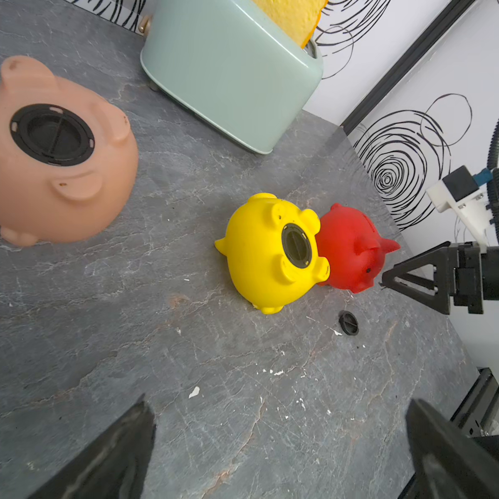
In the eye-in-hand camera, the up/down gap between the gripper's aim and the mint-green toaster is five inches up.
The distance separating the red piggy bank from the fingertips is twelve inches.
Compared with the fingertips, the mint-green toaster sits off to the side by three inches left.
